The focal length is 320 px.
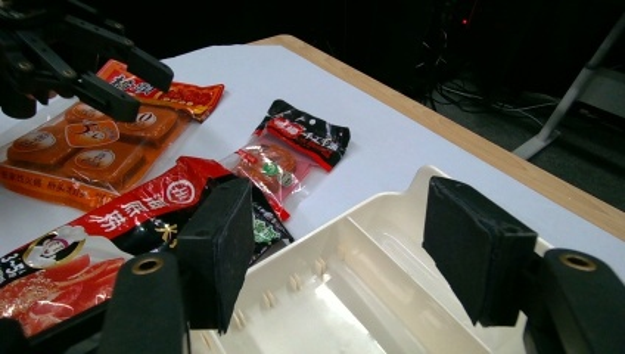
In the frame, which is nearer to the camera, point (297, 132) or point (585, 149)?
point (297, 132)

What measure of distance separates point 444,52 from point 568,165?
864 millimetres

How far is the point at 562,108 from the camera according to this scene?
4.600 ft

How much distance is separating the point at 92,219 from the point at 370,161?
0.287m

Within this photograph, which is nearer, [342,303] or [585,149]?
[342,303]

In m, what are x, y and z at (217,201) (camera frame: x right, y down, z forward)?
(-0.025, 0.006, 0.084)

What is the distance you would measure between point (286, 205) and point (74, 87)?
19.6cm

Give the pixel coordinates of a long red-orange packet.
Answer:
(170, 92)

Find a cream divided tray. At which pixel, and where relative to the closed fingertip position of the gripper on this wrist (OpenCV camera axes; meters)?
(354,310), offset (0.025, 0.099, 0.139)

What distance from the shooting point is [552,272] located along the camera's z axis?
6.0cm

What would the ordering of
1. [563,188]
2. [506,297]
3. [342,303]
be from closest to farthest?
[506,297] < [342,303] < [563,188]

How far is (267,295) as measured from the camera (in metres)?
0.242

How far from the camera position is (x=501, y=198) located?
0.352m

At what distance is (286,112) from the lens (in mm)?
410

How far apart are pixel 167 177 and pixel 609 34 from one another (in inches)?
63.36

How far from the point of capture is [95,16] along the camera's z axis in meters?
0.269

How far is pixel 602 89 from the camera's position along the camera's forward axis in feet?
4.293

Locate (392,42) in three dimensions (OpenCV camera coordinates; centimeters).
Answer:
(39.4, -65.6, 155.3)

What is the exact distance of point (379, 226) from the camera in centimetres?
29.8
